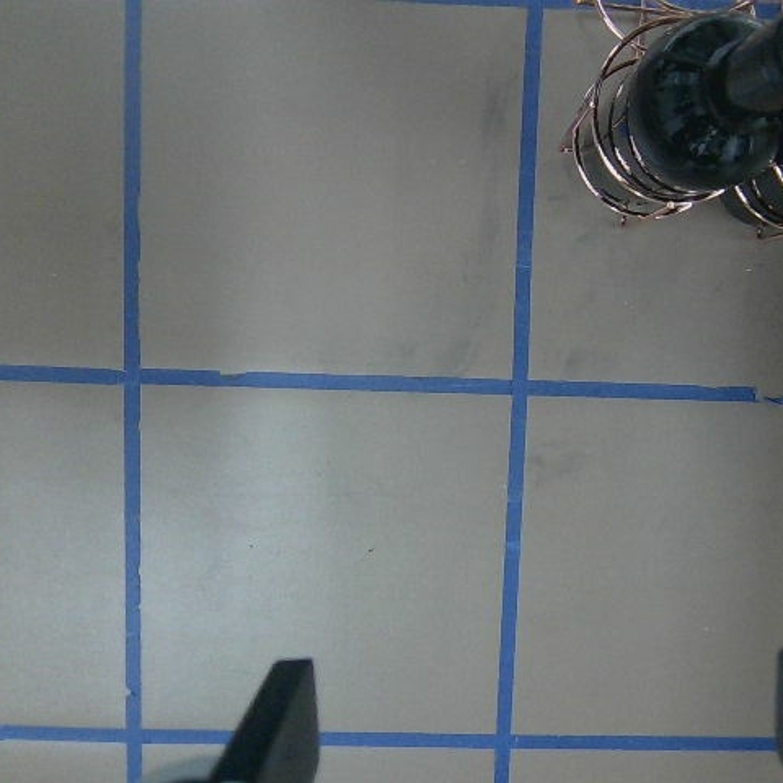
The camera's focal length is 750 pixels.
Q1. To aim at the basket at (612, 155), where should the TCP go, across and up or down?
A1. Right: 5.2 centimetres, up: 15.7 centimetres

